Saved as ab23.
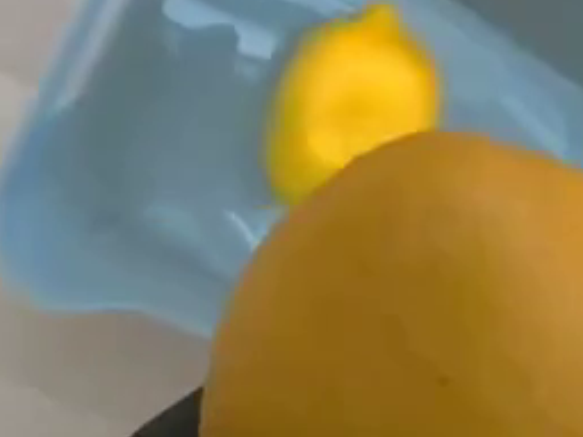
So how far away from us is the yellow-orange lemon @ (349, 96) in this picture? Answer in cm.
Measured from the camera, the yellow-orange lemon @ (349, 96) is 20.2 centimetres away.

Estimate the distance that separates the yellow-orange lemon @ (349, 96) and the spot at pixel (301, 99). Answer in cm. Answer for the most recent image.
The 3D distance between the yellow-orange lemon @ (349, 96) and the spot at pixel (301, 99) comes to 1.3 centimetres.

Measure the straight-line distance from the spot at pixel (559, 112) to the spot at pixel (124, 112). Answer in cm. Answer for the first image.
Taking depth into account, the spot at pixel (559, 112) and the spot at pixel (124, 112) are 15.0 centimetres apart.

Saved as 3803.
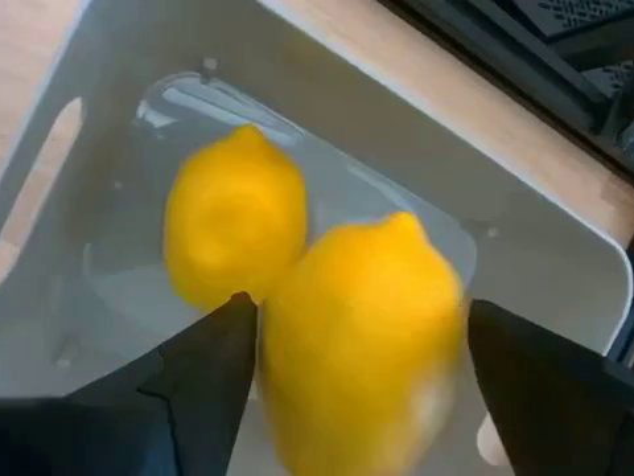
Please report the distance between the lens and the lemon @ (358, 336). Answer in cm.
From where the picture was taken, the lemon @ (358, 336) is about 9.4 centimetres away.

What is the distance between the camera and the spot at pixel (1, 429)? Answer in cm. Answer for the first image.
The depth of the spot at pixel (1, 429) is 26.4 centimetres.

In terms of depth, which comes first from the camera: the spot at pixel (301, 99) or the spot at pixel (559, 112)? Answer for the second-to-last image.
Between the spot at pixel (559, 112) and the spot at pixel (301, 99), the nearer to the camera turns out to be the spot at pixel (301, 99).

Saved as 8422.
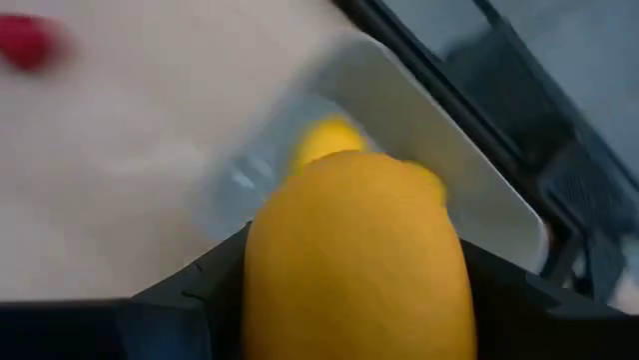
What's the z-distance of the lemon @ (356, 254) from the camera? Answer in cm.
The lemon @ (356, 254) appears at a camera distance of 6.4 centimetres.

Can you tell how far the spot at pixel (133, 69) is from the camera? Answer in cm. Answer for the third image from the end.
The distance between the camera and the spot at pixel (133, 69) comes out to 24.5 centimetres.

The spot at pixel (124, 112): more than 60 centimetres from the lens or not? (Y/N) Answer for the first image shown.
N

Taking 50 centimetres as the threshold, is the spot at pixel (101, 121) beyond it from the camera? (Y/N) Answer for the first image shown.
N

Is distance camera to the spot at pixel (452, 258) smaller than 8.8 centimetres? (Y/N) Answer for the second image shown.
N

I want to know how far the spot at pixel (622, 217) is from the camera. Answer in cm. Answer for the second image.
From where the picture was taken, the spot at pixel (622, 217) is about 24.1 centimetres away.

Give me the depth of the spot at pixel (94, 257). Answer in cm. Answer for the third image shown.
The distance between the lens and the spot at pixel (94, 257) is 19.8 centimetres.

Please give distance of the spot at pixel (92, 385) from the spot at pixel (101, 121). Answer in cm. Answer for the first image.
The estimated distance from the spot at pixel (101, 121) to the spot at pixel (92, 385) is 8.9 centimetres.

